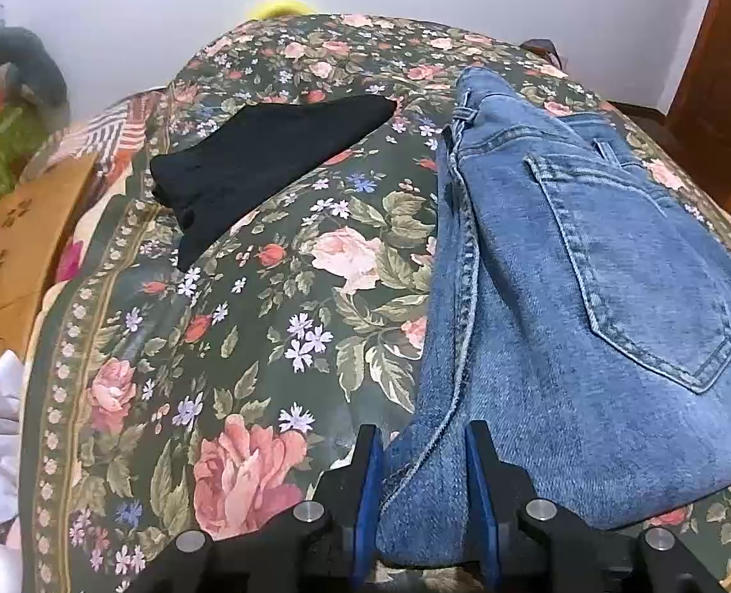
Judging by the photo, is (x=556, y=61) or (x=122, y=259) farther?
(x=556, y=61)

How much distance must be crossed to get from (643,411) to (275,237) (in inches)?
8.47

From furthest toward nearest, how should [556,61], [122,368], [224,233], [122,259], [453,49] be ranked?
[556,61], [453,49], [122,259], [224,233], [122,368]

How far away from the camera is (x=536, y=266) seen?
0.522 feet

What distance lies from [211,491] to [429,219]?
7.84 inches

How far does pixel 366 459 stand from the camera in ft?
0.311

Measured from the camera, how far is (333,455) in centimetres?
13.5

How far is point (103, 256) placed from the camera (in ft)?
1.104

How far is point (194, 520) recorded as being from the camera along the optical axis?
5.53 inches

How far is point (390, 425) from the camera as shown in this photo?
13.9cm

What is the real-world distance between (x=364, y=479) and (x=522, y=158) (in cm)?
18.4

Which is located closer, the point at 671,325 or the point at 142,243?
the point at 671,325

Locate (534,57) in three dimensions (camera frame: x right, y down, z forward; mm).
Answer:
(280, -440, 565)

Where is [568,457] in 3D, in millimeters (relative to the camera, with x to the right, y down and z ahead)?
(69, 55, 114)

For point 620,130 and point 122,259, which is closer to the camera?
point 122,259

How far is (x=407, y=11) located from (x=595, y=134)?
1.405m

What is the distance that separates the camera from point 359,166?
0.936 ft

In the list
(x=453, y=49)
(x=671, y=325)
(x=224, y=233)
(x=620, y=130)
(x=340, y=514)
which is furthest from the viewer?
(x=453, y=49)

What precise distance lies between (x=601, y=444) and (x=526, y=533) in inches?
2.80

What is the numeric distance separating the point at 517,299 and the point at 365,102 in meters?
0.323

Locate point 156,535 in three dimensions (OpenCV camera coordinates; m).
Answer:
(-0.109, 0.112, 0.149)

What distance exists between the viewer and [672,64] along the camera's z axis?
1498 mm

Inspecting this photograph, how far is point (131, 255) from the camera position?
1.143 ft
